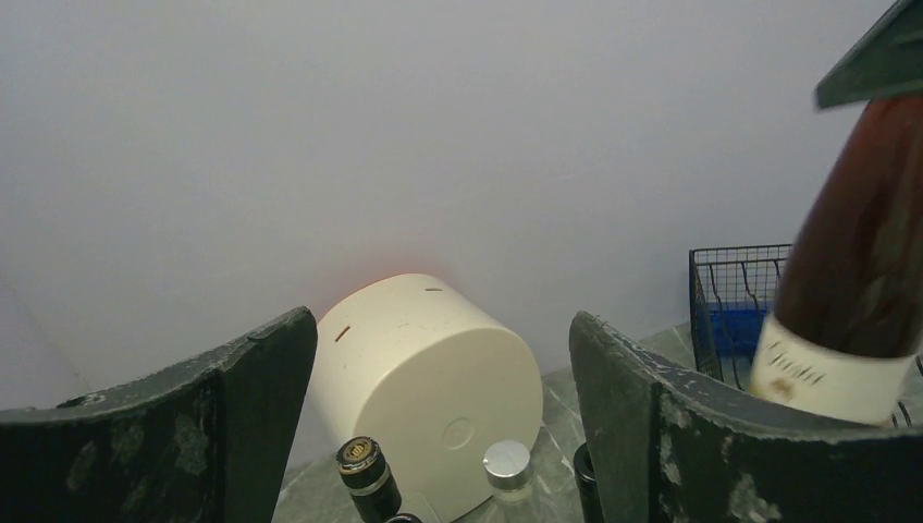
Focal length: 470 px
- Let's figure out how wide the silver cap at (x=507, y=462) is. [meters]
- It's about 0.031 m across.
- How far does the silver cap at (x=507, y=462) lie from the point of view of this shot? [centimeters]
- 31.7 cm from the camera.
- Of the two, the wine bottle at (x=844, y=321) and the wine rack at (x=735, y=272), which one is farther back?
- The wine rack is more distant.
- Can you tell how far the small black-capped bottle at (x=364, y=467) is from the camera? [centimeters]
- Somewhere near 28.7 cm.
